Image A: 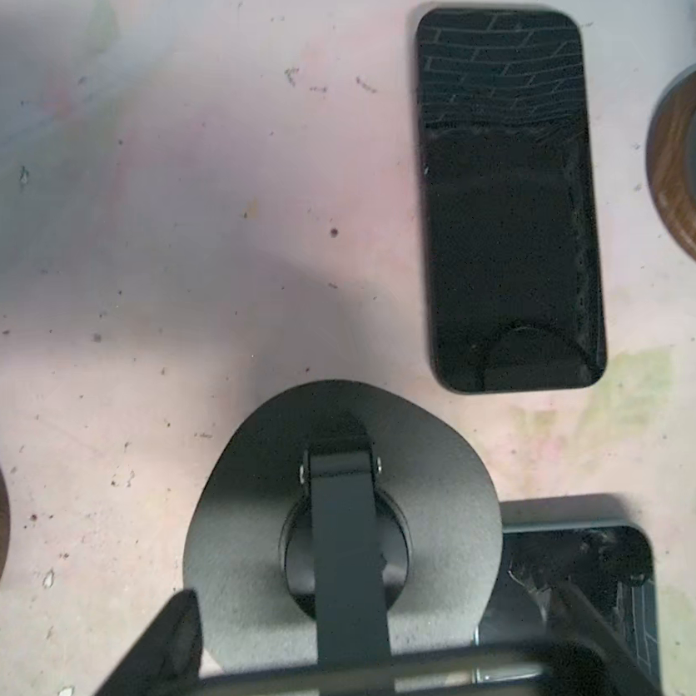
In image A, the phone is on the right.
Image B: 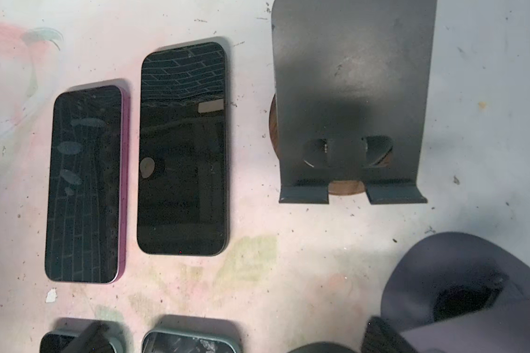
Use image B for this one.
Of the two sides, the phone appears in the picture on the left.
